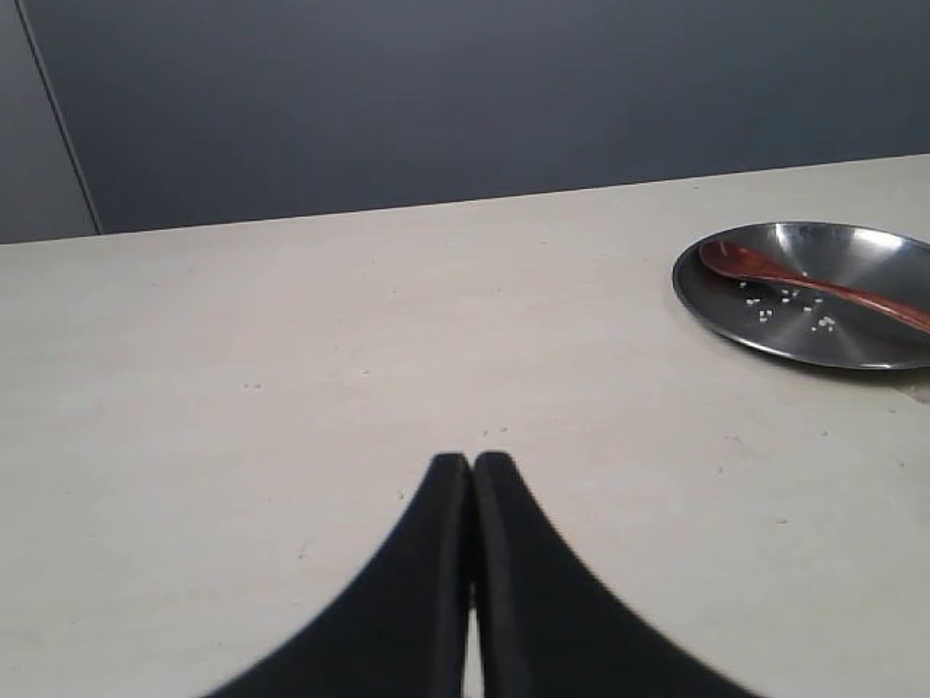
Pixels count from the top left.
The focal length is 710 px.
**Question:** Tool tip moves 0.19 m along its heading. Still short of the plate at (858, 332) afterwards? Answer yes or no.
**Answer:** yes

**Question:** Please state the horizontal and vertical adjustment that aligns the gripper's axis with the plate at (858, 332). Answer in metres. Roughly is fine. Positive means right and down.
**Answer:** (0.26, 0.10)

